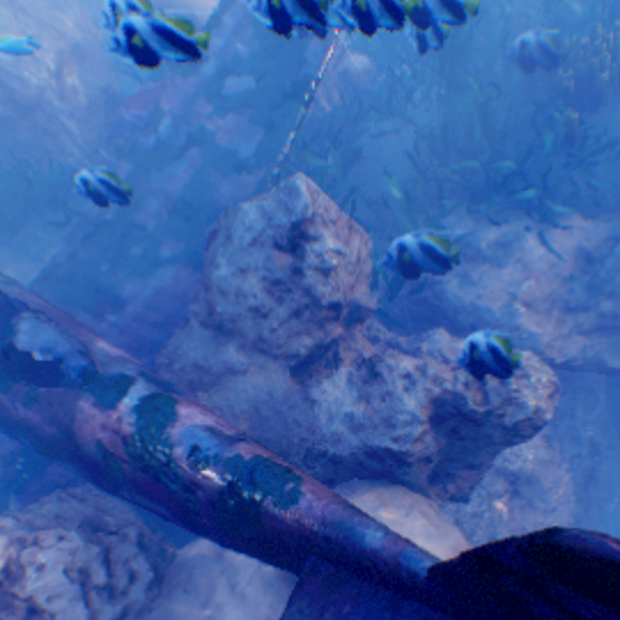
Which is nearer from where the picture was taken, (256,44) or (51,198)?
(256,44)

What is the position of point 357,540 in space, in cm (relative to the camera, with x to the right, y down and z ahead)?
(28, 137, 415)

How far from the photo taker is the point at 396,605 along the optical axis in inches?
157

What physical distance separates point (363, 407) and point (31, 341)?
2.82 m

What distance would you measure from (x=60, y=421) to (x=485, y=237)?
5831 millimetres

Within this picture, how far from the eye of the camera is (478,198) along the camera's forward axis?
1030 cm

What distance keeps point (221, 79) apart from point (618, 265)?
5481 millimetres

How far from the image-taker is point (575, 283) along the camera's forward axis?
9284mm

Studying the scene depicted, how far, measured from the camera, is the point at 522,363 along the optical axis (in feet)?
21.9

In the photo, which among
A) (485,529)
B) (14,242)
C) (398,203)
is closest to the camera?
(485,529)

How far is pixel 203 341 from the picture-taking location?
6.98 metres

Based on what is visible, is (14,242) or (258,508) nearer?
(258,508)

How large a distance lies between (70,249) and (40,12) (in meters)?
5.25

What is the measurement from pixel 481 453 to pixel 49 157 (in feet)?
27.2

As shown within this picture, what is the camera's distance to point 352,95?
12492 millimetres

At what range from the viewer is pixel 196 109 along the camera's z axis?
9897mm

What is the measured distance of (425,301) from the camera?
9.14 meters

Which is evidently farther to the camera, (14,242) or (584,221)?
(14,242)

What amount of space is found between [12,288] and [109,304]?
4.27 feet

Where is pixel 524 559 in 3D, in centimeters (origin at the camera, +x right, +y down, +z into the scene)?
(91, 105, 293)

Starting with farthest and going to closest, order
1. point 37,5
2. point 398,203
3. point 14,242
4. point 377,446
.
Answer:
point 37,5, point 14,242, point 398,203, point 377,446

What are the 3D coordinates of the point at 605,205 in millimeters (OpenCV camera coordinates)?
(3964, -1315, 10093)

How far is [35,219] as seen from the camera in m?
11.3
